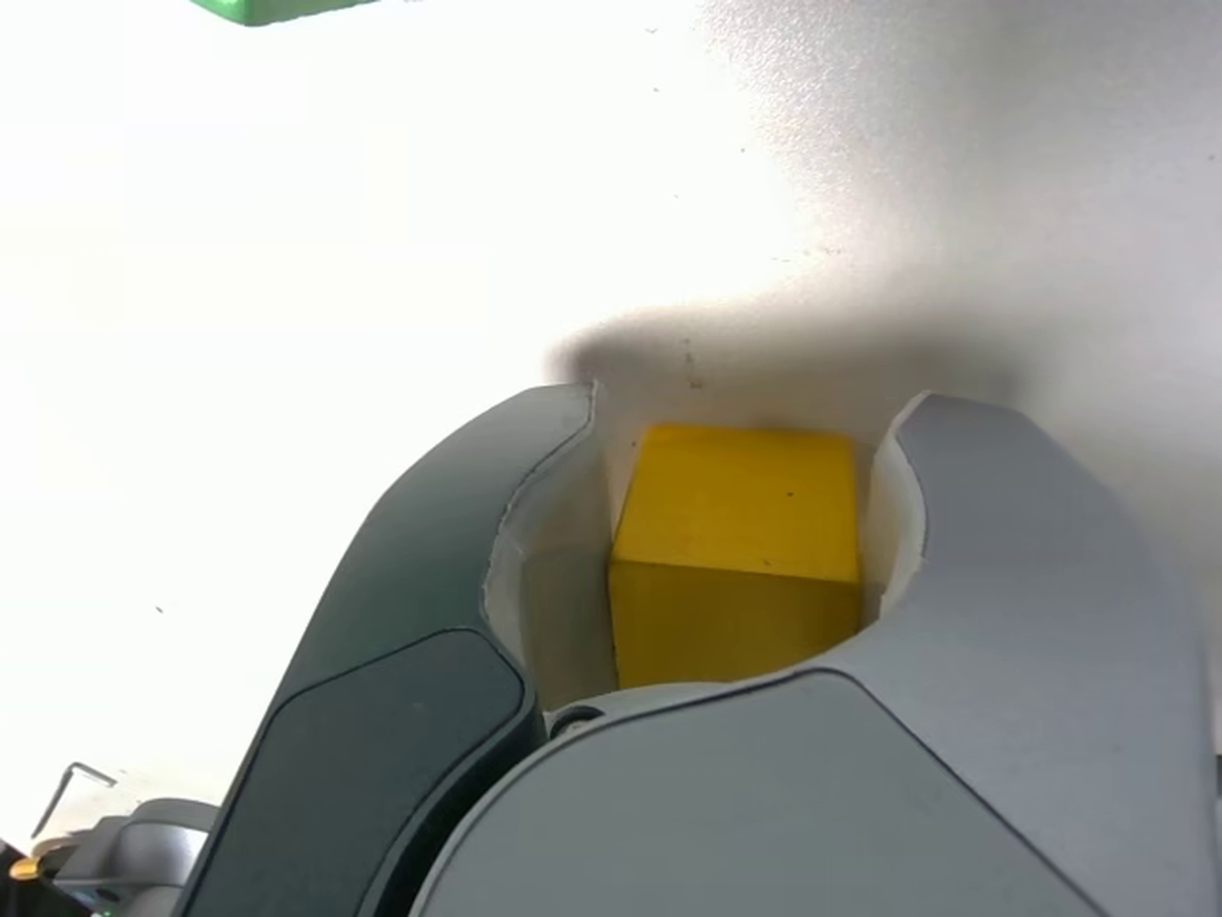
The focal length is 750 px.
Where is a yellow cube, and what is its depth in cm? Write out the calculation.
Pixel: (736, 572)
Edge pixels: (612, 559), (856, 545)
Apparent size = √((856 - 612)² + (559 - 545)²) = 244 px
Actual size ≈ 3.8 cm
Depth = focal length · actual size / apparent size = 750 · 3.8 / 244 = 11.7 cm
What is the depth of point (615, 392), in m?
0.148
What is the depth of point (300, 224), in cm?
14.1
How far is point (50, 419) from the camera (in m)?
0.190
